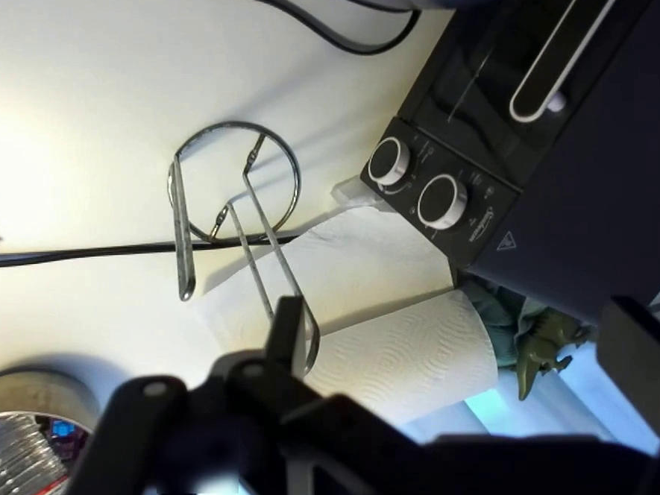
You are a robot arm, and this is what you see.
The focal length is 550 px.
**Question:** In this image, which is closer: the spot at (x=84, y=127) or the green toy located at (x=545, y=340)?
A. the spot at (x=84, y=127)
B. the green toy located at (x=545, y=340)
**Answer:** A

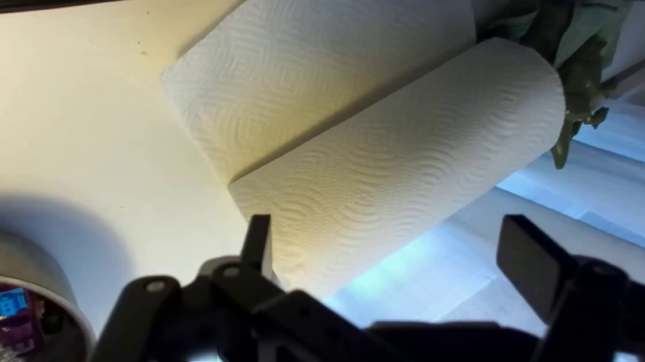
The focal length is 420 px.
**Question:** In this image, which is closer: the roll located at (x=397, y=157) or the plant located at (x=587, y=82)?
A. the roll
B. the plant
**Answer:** A

